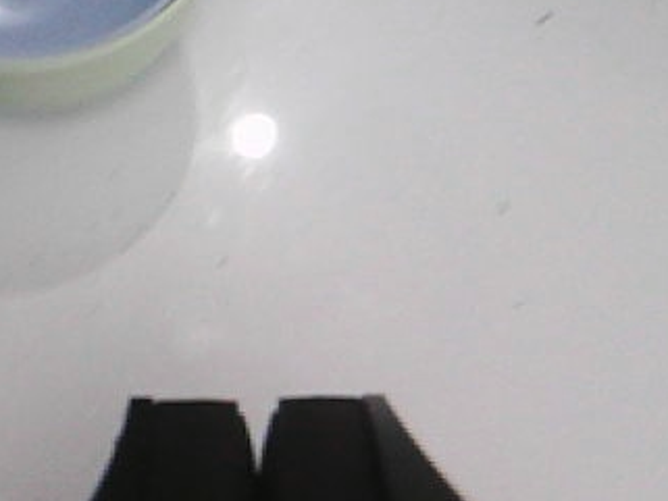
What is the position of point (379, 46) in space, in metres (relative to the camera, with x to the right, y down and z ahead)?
(0.018, -0.081, 0.407)

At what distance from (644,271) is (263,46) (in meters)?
0.163

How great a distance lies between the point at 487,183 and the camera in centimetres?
38.4

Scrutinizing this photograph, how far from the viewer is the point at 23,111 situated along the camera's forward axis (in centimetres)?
36.9

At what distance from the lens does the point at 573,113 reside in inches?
15.92

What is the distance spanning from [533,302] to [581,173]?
59mm

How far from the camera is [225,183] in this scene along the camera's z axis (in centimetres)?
36.9

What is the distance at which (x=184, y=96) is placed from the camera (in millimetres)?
383

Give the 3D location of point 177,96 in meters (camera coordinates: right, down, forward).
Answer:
(-0.059, -0.058, 0.383)

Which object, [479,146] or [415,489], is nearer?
[415,489]

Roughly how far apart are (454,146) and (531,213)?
38mm

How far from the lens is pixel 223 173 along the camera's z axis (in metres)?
0.371

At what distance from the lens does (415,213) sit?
37.4cm

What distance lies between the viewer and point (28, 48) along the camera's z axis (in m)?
0.379

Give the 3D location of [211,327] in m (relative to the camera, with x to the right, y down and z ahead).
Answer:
(-0.041, 0.026, 0.343)

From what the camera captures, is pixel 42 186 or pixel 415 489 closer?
pixel 415 489

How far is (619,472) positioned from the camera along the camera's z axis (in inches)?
13.43

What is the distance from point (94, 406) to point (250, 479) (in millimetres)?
238

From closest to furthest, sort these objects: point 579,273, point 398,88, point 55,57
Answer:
point 55,57 → point 579,273 → point 398,88

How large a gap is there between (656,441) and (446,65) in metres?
0.158

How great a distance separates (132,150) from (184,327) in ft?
0.237

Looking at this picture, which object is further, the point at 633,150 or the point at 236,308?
the point at 633,150

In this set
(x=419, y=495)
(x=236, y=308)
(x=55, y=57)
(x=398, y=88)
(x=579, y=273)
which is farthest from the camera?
(x=398, y=88)
